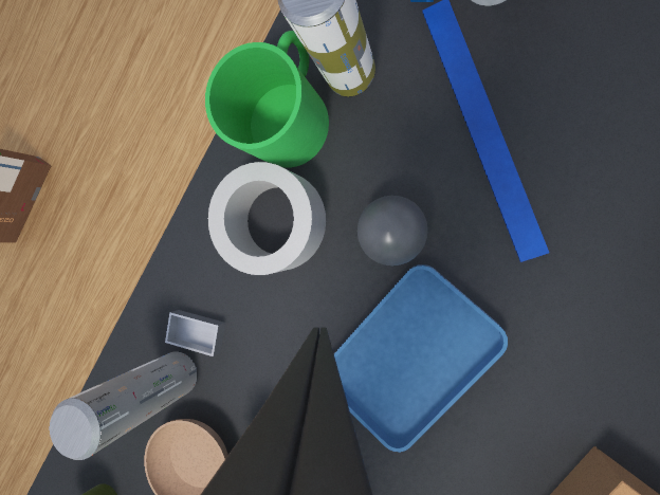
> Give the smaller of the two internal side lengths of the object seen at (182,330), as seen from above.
~3.2 centimetres
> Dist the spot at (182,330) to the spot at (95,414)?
~13.3 centimetres
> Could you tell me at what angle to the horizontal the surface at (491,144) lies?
~0 degrees
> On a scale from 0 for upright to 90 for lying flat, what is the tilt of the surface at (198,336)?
~90 degrees
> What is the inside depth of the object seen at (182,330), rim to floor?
~1.3 centimetres
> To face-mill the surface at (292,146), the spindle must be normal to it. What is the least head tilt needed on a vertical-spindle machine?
~90 degrees
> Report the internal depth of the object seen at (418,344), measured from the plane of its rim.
~1.6 centimetres
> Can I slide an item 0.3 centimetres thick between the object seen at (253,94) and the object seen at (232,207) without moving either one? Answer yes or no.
yes
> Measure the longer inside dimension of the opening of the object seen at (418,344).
~16.0 centimetres
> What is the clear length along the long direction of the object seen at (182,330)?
~6.0 centimetres
